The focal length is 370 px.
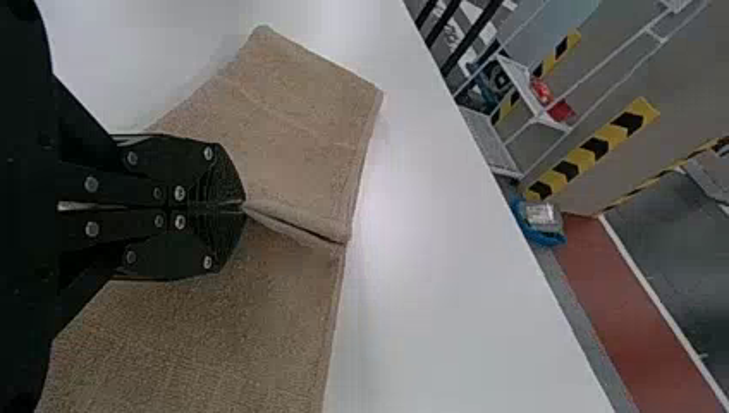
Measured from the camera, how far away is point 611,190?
2.415 metres

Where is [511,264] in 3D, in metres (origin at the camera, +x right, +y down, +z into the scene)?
(0.169, 0.071, 0.445)

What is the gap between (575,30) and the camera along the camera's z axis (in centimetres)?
219.5

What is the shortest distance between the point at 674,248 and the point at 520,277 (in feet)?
12.104

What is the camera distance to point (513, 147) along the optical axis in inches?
95.16

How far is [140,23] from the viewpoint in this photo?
0.380m

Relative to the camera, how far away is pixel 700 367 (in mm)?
2156

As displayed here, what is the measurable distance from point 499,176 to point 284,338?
228.5 centimetres

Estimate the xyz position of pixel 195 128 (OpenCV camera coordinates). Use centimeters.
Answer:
(-14.6, -6.4, 31.0)

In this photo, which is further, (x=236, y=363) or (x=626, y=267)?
(x=626, y=267)

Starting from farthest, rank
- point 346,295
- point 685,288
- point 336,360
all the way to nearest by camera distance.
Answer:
1. point 685,288
2. point 346,295
3. point 336,360

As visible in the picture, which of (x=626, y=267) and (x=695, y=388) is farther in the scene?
(x=626, y=267)

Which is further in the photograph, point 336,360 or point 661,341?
point 661,341

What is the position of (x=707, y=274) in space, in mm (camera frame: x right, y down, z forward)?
(2927, 603, 3212)

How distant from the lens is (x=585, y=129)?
2.047 m

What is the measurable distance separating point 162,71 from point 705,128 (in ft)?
8.796

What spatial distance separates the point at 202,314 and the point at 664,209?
4.691 metres

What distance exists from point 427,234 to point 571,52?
230.8cm

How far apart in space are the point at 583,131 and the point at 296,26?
199.8 cm

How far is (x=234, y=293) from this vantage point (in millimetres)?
247

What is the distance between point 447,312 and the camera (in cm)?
35.1

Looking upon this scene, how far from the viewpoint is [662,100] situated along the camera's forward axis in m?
1.789

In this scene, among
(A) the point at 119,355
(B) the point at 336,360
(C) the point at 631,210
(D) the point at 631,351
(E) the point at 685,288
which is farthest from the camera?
(C) the point at 631,210
